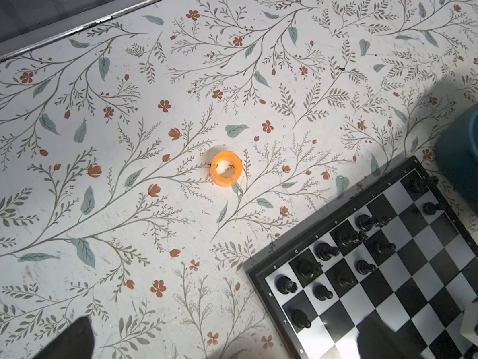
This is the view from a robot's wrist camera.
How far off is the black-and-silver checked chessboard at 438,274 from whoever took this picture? Maybe 34 centimetres.
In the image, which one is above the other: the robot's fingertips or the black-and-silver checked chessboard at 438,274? The black-and-silver checked chessboard at 438,274 appears above the robot's fingertips in the image.
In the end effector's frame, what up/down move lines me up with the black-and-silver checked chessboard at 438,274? Shift 17 centimetres down.
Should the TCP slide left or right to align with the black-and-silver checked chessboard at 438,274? Going by the photo, right.
